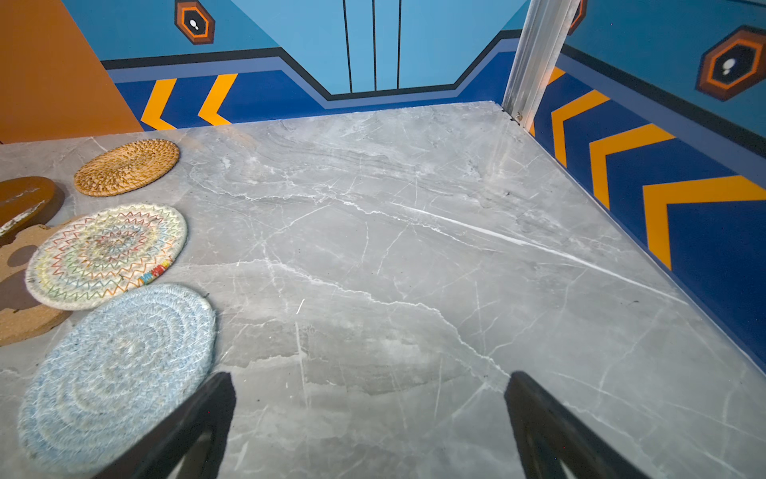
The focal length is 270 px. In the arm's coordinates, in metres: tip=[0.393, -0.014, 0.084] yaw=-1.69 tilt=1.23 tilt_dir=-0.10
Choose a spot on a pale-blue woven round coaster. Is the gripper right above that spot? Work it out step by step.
Pale-blue woven round coaster: pixel (131, 361)
Where the gripper would land: (375, 430)
Offset right in the image ≈ -0.157 m
Offset up in the image ≈ 0.036 m
Image right, in the arm's axes = (cos(yaw), sin(yaw)) = (cos(-1.69), sin(-1.69)) = (-0.119, -0.993)
Image up, in the arm's axes = (-sin(yaw), cos(yaw)) = (0.993, -0.119)
Move = offset right × image right + offset up × image up = -0.157 × (-0.119, -0.993) + 0.036 × (0.993, -0.119) = (0.054, 0.152) m
Goal = tip + move = (0.393, -0.014) + (0.054, 0.152) = (0.447, 0.138) m
Distance to move = √(0.054² + 0.152²) = 0.161 m
Lined up (within 0.02 m)? 0.161 ≥ 0.02, so no
